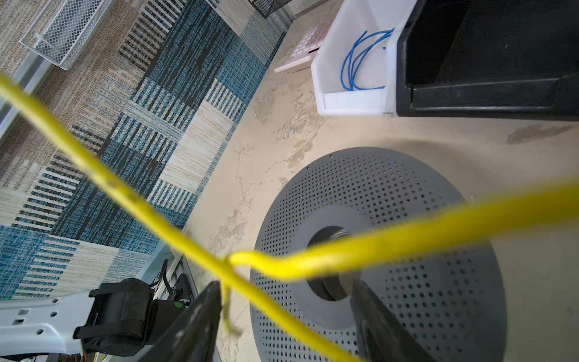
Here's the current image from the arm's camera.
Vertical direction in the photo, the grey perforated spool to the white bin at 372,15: up.
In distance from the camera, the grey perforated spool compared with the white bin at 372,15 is closer.
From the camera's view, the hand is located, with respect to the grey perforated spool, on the left.
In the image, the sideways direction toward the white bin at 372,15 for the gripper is right.
